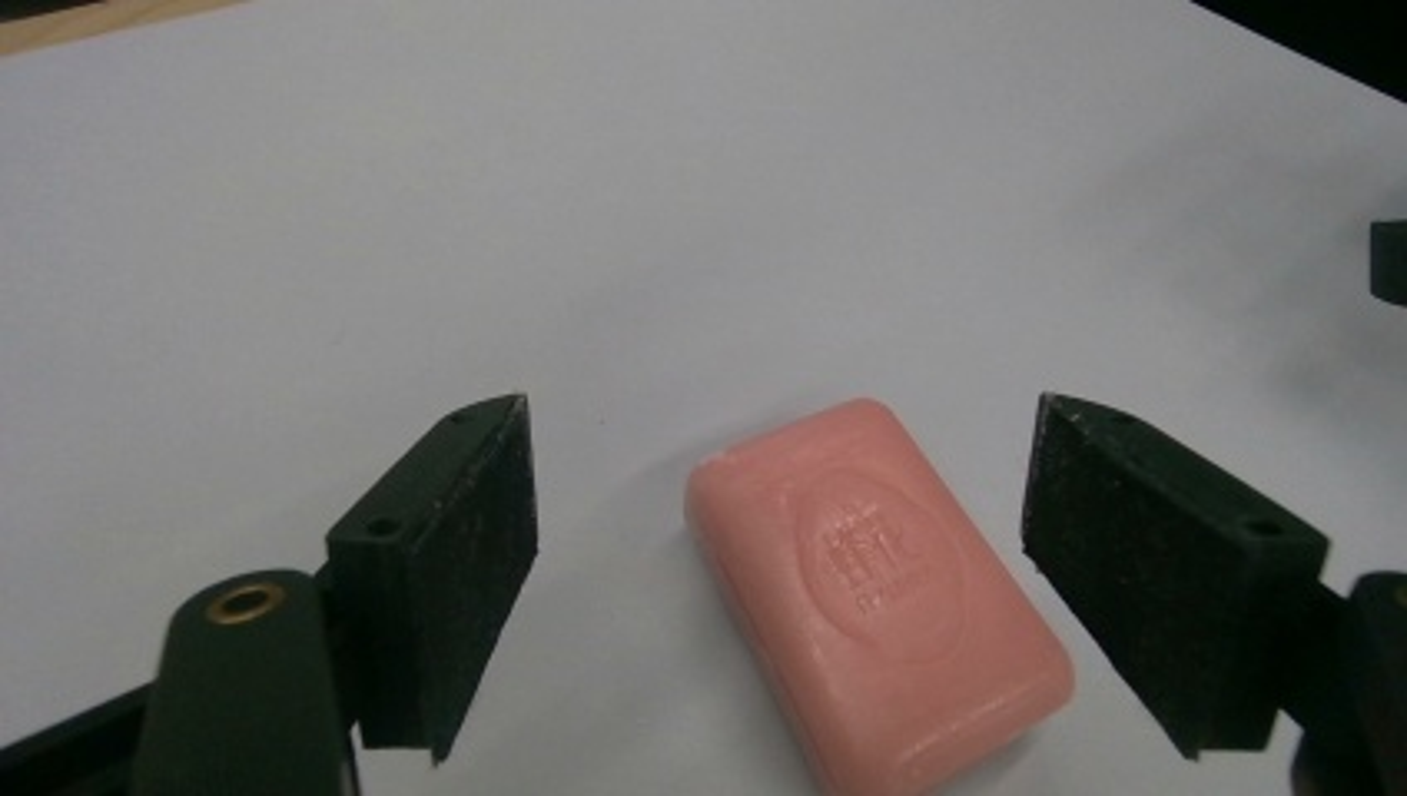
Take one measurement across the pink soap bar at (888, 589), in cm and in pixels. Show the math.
Physical size ≈ 5.2 cm
Edge pixels: (757, 656), (982, 543)
Apparent size = √((982 - 757)² + (656 - 543)²) = 252 px
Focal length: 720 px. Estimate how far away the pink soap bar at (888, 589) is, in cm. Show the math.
Distance = focal length · physical size / apparent size = 720 · 5.2 / 252 = 14.9 cm
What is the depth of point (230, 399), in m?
0.19
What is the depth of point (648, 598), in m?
0.17
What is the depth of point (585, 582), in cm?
16.9
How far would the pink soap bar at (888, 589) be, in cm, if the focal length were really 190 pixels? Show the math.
Distance = focal length · physical size / apparent size = 190 · 5.2 / 252 = 3.9 cm
